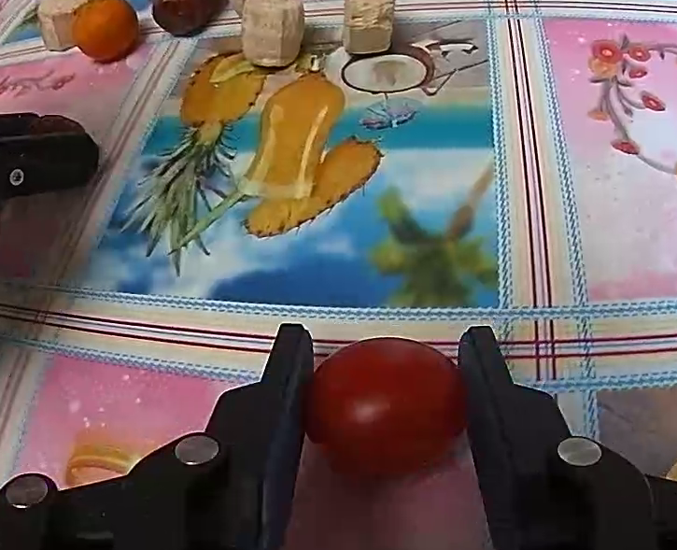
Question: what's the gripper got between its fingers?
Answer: a small red tomato

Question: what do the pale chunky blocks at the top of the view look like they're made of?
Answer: they look like they're made of roughly cut wood.

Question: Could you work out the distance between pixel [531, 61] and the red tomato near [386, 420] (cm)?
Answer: 14.4

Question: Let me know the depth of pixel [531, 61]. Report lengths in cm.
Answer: 18.5

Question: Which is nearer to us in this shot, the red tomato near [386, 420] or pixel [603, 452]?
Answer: pixel [603, 452]

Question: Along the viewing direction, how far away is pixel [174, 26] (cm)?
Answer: 22.4

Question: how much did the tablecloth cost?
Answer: can't tell from the photo

